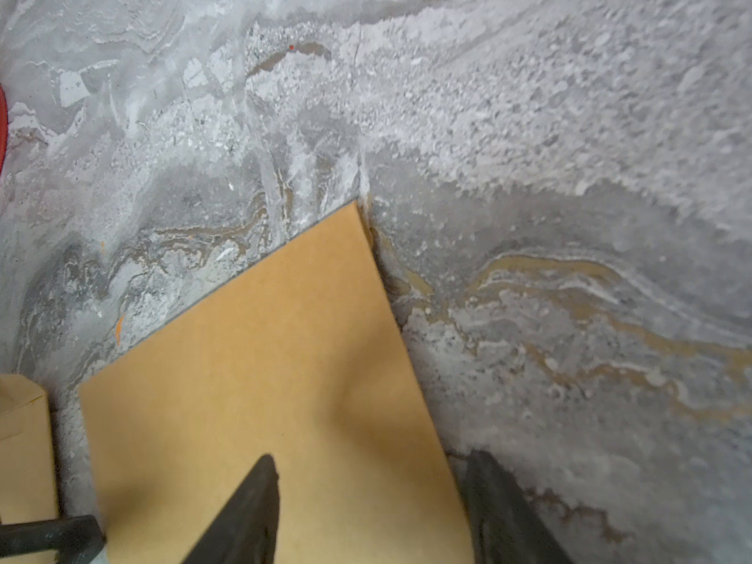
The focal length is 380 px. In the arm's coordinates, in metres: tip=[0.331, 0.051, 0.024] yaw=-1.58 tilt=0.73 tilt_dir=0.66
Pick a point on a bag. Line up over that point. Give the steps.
Bag: pixel (266, 366)
Spot straight below the gripper: (399, 460)
Offset right in the image ~ -0.050 m
Offset up in the image ~ 0.020 m
Image right, in the arm's axes = (cos(yaw), sin(yaw)) = (cos(-1.58), sin(-1.58)) = (-0.009, -1.000)
Image up, in the arm's axes = (-sin(yaw), cos(yaw)) = (1.000, -0.009)
Move = offset right * image right + offset up * image up = -0.050 * (-0.009, -1.000) + 0.020 * (1.000, -0.009) = (0.020, 0.050) m
New position = tip + move = (0.331, 0.051) + (0.020, 0.050) = (0.351, 0.101) m
Length of the move = sqrt(0.020**2 + 0.050**2) = 0.054 m
Lined up to begin with (within 0.02 m)? 0.054 >= 0.02, so no
